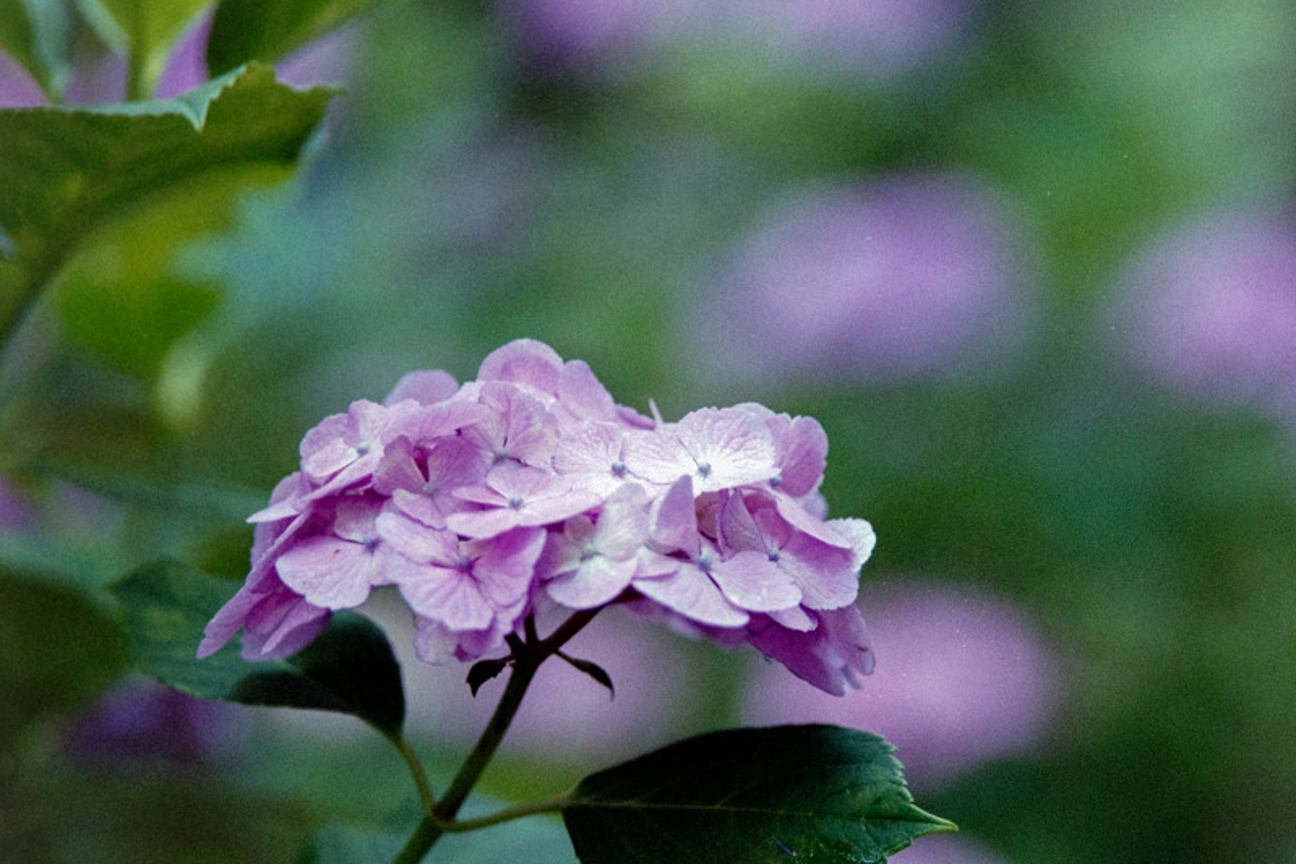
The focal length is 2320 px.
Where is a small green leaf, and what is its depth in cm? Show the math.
Position in the image: (743, 819)
Endpoints: (573, 842), (949, 822)
Size in the image = sqrt((949 - 573)^2 + (842 - 822)^2) = 377 px
Physical size: about 8.5 cm
Distance = focal length * physical size / size in the image = 2320 * 8.5 / 377 = 52.3 cm
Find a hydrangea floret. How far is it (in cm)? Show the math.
Position in the image: (557, 524)
Endpoints: (258, 513), (871, 534)
Size in the image = sqrt((871 - 258)^2 + (534 - 513)^2) = 613 px
Physical size: about 13.7 cm
Distance = focal length * physical size / size in the image = 2320 * 13.7 / 613 = 51.8 cm
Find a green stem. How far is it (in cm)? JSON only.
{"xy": [448, 801], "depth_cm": 54.6}
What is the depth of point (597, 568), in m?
0.50
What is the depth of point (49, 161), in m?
0.59
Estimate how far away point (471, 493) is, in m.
0.51
